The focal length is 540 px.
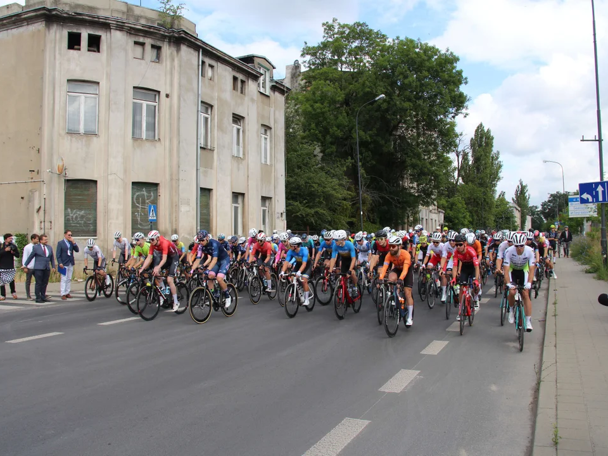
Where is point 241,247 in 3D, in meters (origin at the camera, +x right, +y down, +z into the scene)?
(-1.88, 0.60, 16.28)

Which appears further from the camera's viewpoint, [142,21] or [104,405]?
[142,21]

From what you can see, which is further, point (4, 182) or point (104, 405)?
point (4, 182)

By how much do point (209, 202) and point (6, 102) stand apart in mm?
9097

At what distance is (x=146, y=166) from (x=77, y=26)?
582cm

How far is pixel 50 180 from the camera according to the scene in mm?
19933

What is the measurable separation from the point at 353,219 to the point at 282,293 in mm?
25162

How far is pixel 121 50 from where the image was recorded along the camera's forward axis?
21191mm

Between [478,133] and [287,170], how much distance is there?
51.4 metres

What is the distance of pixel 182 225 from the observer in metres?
22.7

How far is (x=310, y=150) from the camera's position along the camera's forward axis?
3623 centimetres

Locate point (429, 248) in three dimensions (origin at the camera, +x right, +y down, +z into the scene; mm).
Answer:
(2951, 483, 12696)

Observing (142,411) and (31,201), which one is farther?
(31,201)

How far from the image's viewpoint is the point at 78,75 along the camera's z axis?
20.5 meters

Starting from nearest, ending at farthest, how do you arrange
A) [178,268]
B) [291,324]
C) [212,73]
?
1. [291,324]
2. [178,268]
3. [212,73]

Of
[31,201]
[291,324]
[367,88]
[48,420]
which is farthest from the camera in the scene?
[367,88]

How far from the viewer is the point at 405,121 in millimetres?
37796

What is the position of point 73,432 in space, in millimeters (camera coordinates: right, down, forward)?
(-1929, 1716, 4499)

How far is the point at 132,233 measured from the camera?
2148 cm

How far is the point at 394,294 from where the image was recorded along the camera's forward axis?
935 cm

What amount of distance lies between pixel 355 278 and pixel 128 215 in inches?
504

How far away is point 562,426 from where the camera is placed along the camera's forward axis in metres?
4.53

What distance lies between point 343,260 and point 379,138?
27.6m
